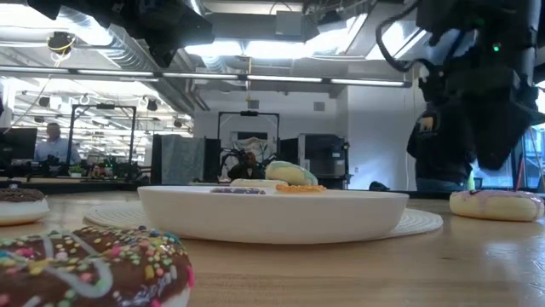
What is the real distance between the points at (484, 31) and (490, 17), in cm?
3.0
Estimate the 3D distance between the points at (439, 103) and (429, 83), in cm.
6.4
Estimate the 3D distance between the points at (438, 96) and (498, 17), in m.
0.102
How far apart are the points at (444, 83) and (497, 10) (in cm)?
9.7
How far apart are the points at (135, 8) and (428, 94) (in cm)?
36.5
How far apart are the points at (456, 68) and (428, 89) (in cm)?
3.8
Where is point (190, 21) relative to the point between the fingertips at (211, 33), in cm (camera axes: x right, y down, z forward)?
-2.0, -0.6, -1.9
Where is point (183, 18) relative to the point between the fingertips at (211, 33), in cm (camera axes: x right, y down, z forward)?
-2.7, -0.8, -2.1
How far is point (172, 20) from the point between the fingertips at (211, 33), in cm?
4.6
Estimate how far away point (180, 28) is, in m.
0.318
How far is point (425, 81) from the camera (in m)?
0.367
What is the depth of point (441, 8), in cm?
29.7
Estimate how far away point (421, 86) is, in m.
0.367
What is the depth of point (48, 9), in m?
0.342
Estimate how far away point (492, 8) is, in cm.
29.4
